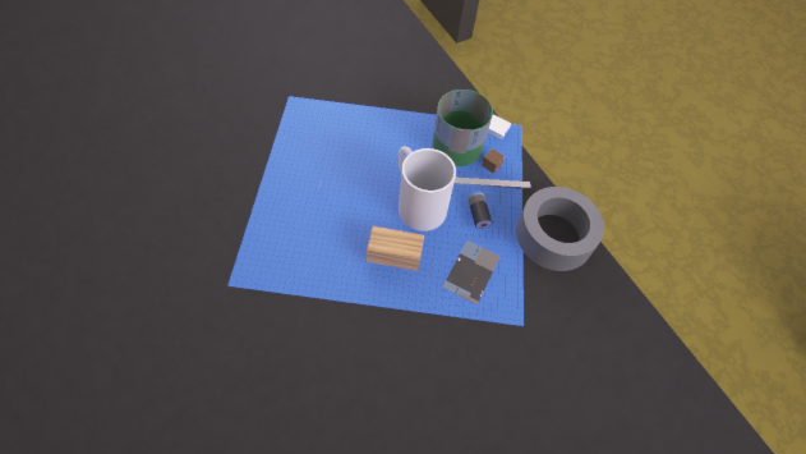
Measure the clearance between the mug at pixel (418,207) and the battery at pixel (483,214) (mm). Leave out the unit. 33
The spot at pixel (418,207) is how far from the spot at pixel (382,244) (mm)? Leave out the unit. 72
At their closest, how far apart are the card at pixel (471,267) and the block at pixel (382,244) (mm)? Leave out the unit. 41
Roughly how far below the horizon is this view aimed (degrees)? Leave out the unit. 60
